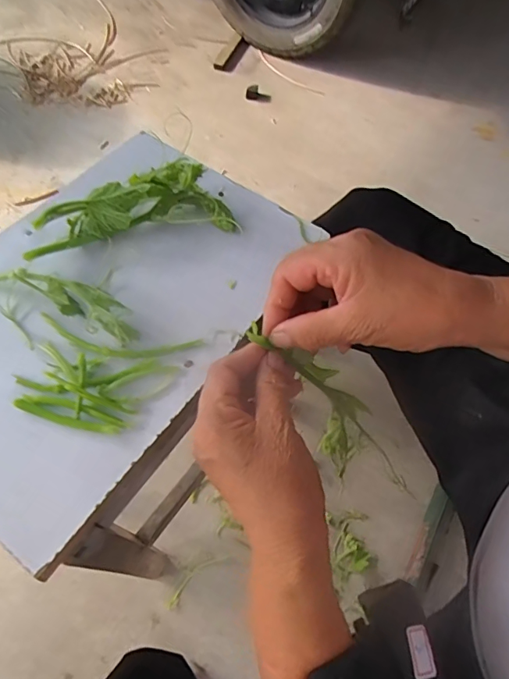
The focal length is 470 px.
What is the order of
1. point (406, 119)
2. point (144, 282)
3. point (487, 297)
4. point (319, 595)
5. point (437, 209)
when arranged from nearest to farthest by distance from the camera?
point (319, 595) → point (487, 297) → point (144, 282) → point (437, 209) → point (406, 119)

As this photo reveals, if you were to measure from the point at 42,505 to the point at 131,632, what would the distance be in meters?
0.446

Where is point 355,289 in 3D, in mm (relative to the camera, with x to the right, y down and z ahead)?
(58, -28, 268)

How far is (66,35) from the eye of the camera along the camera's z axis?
1.332 metres

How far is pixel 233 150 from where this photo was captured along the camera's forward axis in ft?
3.682

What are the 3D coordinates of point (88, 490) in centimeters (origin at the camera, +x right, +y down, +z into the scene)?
(-11.7, 10.7, 33.2)

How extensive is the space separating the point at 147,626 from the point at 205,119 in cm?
106.1

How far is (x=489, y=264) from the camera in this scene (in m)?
0.466

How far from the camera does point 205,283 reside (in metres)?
0.415

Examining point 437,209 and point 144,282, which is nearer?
point 144,282

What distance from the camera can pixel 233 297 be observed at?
410 millimetres

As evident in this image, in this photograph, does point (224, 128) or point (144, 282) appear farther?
point (224, 128)

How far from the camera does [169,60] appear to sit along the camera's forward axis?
128.5cm

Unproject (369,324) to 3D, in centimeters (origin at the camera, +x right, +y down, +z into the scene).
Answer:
(6.6, -0.9, 26.9)

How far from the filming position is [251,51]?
1.295 metres

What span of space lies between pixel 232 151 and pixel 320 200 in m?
0.256

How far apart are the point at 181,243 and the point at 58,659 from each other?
1.985ft

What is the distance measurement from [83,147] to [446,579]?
3.760 feet

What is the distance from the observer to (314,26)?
1189mm

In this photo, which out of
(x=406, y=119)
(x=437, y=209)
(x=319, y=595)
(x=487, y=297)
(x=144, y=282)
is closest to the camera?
(x=319, y=595)

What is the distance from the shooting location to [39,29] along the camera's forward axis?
4.411 feet

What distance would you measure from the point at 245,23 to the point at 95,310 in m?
1.226
